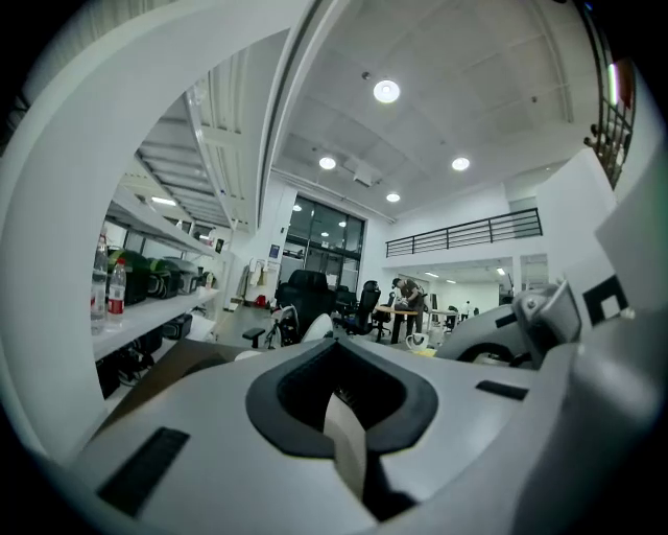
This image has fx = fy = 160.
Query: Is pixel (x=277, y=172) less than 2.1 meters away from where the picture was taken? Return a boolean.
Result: false
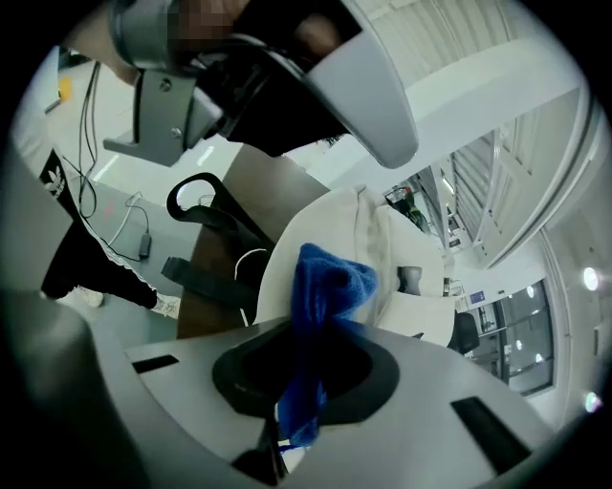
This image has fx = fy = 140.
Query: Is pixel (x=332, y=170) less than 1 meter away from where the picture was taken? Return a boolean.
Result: true
